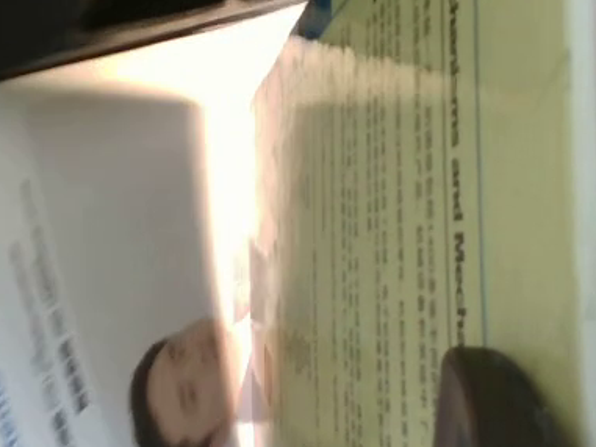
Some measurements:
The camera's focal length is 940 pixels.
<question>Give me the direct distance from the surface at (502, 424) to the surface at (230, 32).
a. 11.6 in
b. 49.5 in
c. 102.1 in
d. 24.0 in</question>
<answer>a.</answer>
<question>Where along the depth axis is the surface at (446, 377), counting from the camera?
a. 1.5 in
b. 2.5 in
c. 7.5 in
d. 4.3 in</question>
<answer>d.</answer>
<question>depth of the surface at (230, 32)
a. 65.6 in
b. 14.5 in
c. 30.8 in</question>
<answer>b.</answer>
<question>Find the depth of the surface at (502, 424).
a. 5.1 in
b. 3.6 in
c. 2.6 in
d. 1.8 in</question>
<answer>b.</answer>
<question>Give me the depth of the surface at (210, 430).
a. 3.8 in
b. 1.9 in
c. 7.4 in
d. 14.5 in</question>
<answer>d.</answer>
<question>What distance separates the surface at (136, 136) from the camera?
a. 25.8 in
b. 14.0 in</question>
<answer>b.</answer>
